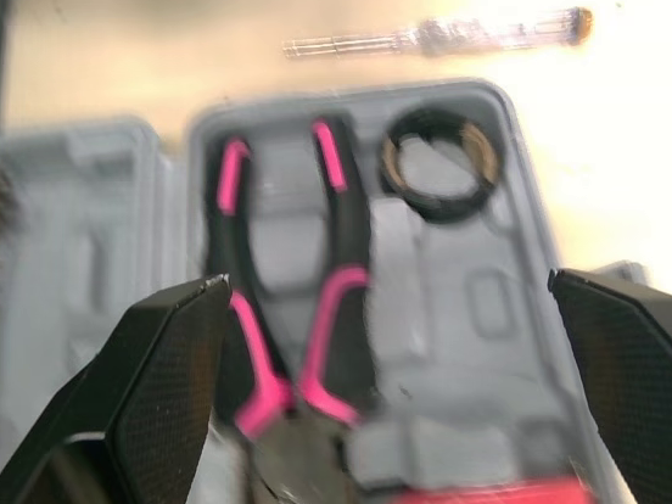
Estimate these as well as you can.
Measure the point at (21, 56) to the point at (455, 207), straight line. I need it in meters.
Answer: 0.204 m
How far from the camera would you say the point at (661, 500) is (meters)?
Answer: 0.067 m
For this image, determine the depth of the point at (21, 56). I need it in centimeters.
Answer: 21.3 cm
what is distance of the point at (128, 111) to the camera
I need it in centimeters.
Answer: 19.9 cm
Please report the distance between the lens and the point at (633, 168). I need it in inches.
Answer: 7.1 in
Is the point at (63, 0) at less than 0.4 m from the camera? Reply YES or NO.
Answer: YES
